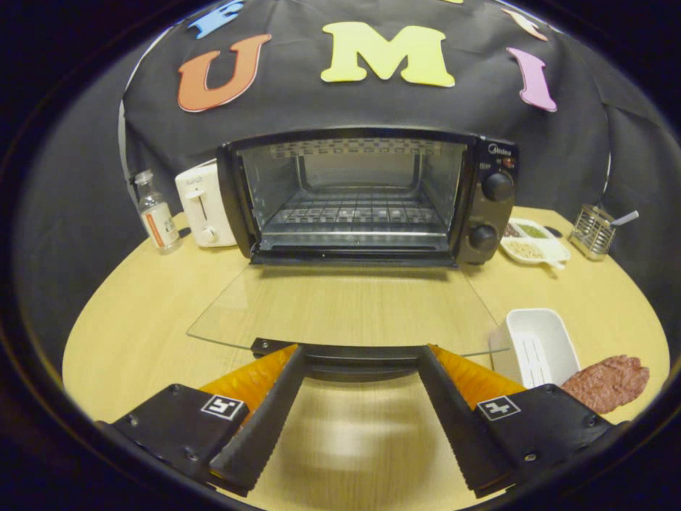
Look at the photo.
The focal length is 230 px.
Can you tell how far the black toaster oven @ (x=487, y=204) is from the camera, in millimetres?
Roughly 227mm from the viewpoint.
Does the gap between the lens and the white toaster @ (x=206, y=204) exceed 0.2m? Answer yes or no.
Yes.
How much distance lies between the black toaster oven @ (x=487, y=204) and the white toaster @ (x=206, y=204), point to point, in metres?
Estimated: 0.408m.
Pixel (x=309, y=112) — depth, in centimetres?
Roughly 47.8cm from the viewpoint.
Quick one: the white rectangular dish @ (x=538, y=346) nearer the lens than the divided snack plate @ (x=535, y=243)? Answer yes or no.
Yes.
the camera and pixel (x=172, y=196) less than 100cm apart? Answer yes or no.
Yes.
